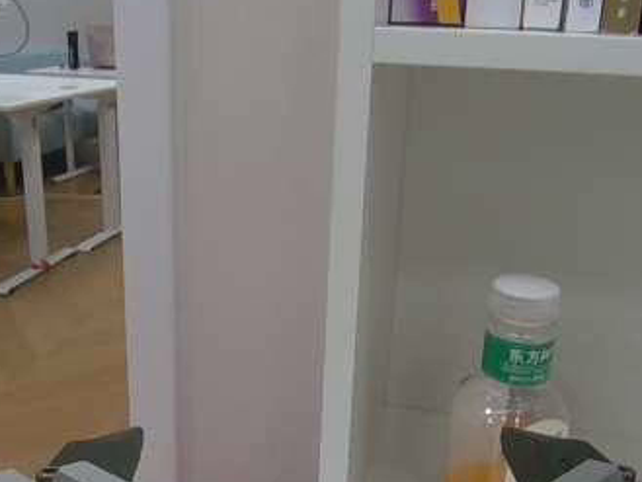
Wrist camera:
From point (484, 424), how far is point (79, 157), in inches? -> 183.4 inches.
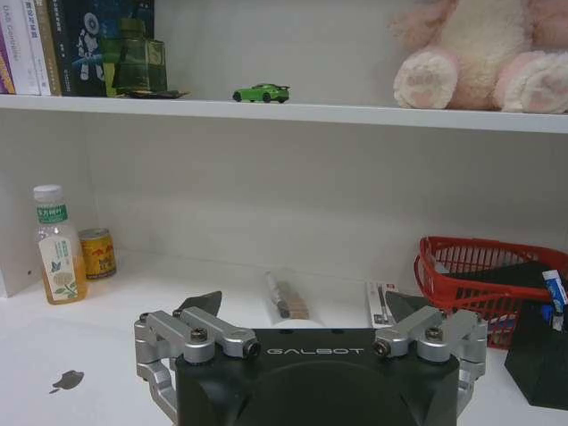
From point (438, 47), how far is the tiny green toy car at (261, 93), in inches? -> 9.4 inches.
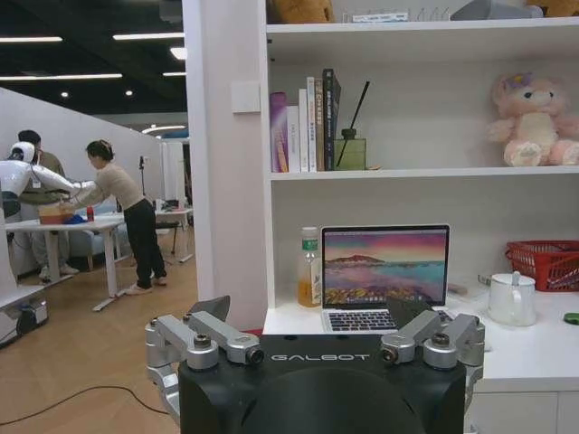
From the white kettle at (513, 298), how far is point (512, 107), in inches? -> 22.3 inches.
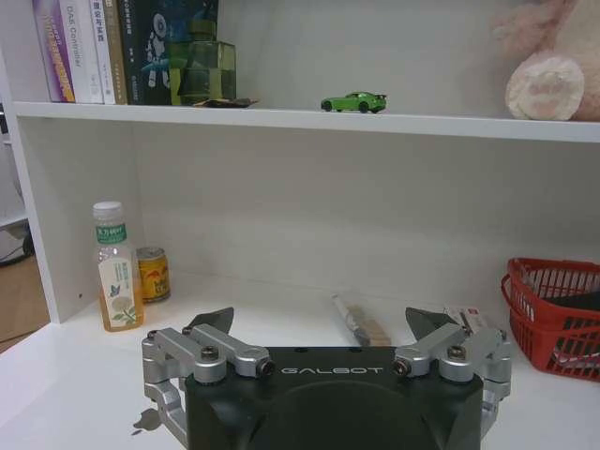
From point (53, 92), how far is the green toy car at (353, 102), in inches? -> 17.4 inches.
